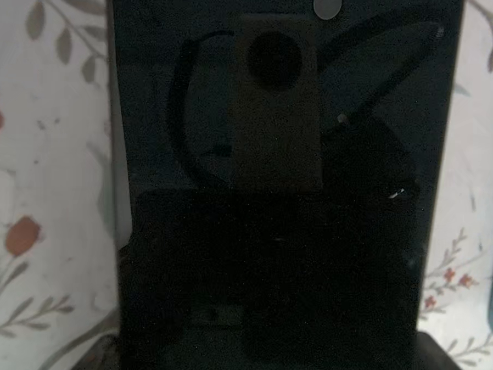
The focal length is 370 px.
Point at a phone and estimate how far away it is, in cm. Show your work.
Pixel: (287, 173)
Opposite edges: (128, 192), (435, 192)
Size in the image = 435 - 128 = 307 px
Actual size ≈ 7.2 cm
Depth = focal length * actual size / size in the image = 370 * 7.2 / 307 = 8.7 cm
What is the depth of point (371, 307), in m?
0.091
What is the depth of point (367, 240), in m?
0.089
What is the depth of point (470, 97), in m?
0.103
